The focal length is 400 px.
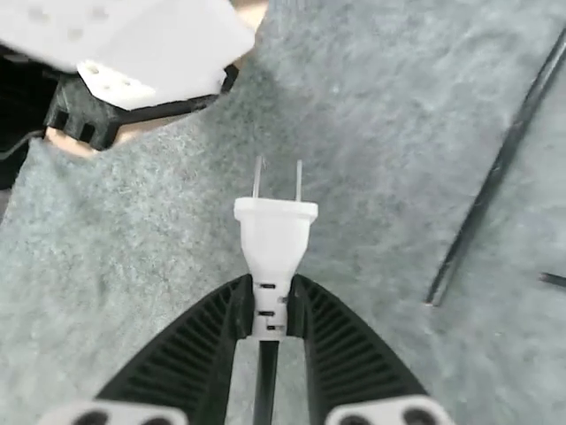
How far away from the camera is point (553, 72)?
144 millimetres

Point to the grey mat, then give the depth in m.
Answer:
(133, 266), 0.188 m

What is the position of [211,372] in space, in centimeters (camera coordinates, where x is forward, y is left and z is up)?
(8.8, 1.8, -3.5)

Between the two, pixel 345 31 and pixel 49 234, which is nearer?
pixel 345 31

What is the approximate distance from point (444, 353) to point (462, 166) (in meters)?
0.076

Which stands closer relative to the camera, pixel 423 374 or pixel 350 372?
pixel 350 372

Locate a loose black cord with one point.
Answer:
(496,178)

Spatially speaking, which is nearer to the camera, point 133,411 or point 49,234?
point 133,411

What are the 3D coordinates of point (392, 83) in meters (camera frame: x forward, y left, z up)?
(0.156, -0.039, 0.050)

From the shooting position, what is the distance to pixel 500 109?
149 millimetres

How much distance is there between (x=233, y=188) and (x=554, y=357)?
145 millimetres

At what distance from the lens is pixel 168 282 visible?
185mm

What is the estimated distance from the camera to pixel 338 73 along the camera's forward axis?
16.0 centimetres

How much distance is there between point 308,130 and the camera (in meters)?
0.164

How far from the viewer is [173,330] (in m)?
0.096

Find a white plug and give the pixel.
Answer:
[275, 227]

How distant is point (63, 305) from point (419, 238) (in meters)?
0.172

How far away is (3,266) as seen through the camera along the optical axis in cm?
20.4

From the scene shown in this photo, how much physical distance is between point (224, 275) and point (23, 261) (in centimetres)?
10.7

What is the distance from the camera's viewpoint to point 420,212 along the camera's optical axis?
0.521 ft
